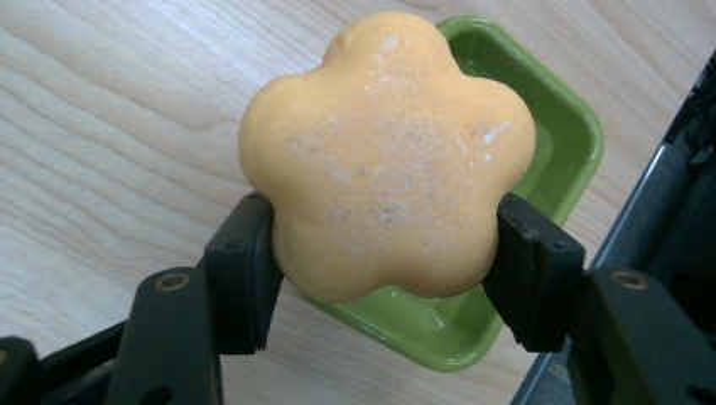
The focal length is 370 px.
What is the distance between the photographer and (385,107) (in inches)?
2.73

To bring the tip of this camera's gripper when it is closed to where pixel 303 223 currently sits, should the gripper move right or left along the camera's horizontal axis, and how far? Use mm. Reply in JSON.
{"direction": "left", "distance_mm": 20}

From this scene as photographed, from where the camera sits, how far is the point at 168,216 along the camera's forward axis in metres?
0.156

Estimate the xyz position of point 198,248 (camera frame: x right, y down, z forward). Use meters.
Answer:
(-0.069, 0.020, 0.159)

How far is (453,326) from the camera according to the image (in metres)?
0.168

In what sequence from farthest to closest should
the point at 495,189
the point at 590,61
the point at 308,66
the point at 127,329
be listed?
the point at 590,61
the point at 308,66
the point at 495,189
the point at 127,329

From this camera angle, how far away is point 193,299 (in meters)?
0.062

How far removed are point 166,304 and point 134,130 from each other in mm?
118

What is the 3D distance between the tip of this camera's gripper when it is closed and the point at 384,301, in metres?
0.067

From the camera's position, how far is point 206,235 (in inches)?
6.27

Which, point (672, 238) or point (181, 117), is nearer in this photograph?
point (181, 117)

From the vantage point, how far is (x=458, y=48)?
14.9 cm

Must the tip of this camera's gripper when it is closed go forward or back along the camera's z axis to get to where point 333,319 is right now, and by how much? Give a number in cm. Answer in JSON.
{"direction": "forward", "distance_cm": 6.1}

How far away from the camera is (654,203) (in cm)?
102.3

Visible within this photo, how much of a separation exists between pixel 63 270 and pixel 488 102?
17.1 cm

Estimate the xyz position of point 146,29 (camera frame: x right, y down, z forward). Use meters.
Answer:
(-0.086, -0.071, 0.149)

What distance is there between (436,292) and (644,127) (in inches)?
7.98

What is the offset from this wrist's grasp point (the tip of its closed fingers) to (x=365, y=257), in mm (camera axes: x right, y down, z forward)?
(-7, 5, -38)

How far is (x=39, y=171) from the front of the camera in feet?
0.473

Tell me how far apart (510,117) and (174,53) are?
14.0cm

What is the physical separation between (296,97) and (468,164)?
0.036 m

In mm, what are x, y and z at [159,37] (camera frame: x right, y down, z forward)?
(-81, -68, 150)

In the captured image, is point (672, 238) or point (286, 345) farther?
point (672, 238)

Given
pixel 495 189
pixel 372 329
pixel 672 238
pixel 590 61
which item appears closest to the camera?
pixel 495 189

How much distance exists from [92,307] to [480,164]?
0.164m

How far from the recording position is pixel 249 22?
157mm
